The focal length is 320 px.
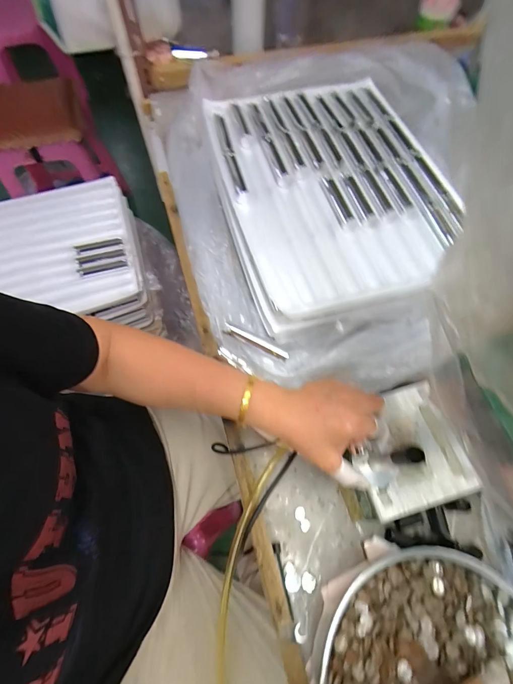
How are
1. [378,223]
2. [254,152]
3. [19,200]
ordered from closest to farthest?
1. [378,223]
2. [254,152]
3. [19,200]

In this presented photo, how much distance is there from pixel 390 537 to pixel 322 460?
0.445 ft

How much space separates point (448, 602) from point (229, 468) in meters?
0.30

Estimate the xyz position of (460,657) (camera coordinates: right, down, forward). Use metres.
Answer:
(0.189, 0.293, 0.294)

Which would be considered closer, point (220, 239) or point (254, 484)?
point (254, 484)

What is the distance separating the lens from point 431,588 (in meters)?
0.31

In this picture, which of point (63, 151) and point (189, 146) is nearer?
point (189, 146)

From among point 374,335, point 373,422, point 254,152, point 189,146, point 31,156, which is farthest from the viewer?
point 31,156

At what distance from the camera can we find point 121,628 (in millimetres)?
313

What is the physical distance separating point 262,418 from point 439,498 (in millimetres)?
208

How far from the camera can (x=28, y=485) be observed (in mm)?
218

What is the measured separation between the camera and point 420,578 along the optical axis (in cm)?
31.6

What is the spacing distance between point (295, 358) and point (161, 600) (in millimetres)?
320

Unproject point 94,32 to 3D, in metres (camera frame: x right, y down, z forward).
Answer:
(-0.286, -0.548, 0.559)

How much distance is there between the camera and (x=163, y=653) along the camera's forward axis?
0.37 meters

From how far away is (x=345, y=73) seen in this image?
0.58 metres

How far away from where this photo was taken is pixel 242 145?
0.51 meters

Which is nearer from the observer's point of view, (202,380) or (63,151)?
(202,380)

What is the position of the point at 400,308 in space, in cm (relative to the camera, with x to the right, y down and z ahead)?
(18.1, -4.2, 39.8)

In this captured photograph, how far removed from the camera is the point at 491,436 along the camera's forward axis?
16.0 centimetres

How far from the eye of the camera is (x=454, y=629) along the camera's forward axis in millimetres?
301

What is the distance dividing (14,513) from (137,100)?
2.554 ft

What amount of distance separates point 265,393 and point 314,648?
0.26 meters
